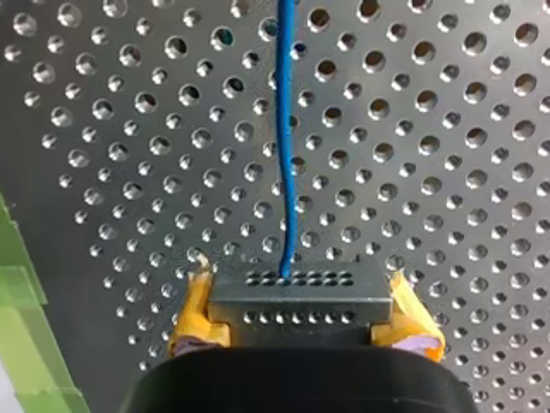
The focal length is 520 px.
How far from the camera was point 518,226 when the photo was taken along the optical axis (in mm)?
245

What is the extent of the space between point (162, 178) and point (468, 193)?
0.473 feet

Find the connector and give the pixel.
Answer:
[301, 291]

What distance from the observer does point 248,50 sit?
218mm

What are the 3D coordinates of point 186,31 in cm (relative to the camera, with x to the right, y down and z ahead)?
(-3.6, -7.2, 21.6)

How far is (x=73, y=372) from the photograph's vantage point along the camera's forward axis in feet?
1.025

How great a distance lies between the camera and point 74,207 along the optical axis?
10.18 inches

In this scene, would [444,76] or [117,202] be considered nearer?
[444,76]

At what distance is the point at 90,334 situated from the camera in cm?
29.7

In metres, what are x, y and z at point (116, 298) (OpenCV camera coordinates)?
(-0.086, 0.050, 0.283)

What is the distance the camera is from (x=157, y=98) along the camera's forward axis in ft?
0.755

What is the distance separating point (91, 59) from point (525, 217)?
0.209 m

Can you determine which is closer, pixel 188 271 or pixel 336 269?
pixel 336 269

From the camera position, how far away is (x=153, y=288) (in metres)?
0.278

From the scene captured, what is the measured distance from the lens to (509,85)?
0.708 ft

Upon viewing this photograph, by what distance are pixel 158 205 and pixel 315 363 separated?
7.51 inches

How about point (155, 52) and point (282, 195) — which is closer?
point (155, 52)

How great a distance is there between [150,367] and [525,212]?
0.732ft
